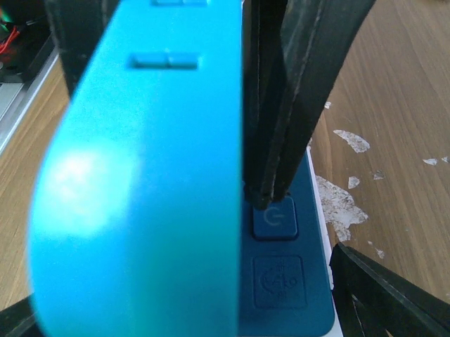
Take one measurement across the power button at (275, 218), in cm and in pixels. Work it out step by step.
Physical span ~ 1.2 cm
Endpoints: (253, 218), (295, 218)
Apparent span = 295 - 253 = 42 px
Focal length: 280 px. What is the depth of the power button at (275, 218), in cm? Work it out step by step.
Distance from the camera = focal length * physical span / apparent span = 280 * 1.2 / 42 = 8.0 cm
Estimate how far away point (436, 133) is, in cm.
20.0
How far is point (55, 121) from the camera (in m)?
0.230
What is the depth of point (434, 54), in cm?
24.6
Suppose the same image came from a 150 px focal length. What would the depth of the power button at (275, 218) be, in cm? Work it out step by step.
Distance from the camera = focal length * physical span / apparent span = 150 * 1.2 / 42 = 4.3 cm
